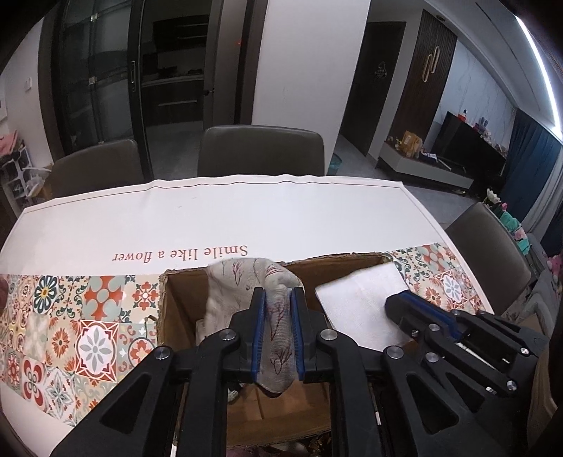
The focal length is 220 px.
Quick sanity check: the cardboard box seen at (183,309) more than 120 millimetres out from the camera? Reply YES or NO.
YES
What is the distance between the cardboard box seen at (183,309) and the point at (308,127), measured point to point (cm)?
approximately 138.6 centimetres
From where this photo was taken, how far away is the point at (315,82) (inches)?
approximately 41.3 inches
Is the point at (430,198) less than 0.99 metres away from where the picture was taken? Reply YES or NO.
NO
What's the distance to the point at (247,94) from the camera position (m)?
approximately 1.052 metres
